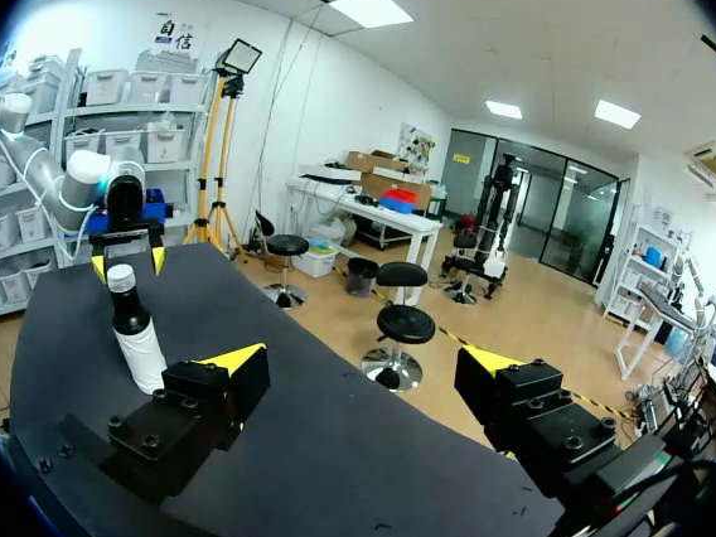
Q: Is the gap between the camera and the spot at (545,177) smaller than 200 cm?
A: No.
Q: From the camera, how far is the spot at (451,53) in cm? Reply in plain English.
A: The spot at (451,53) is at a depth of 208 cm.
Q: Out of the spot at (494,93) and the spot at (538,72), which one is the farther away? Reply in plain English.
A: Ranking the spot at (494,93) and the spot at (538,72) by depth, the farther comes out as the spot at (494,93).
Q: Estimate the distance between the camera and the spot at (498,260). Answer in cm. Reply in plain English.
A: The distance between the lens and the spot at (498,260) is 292 cm.
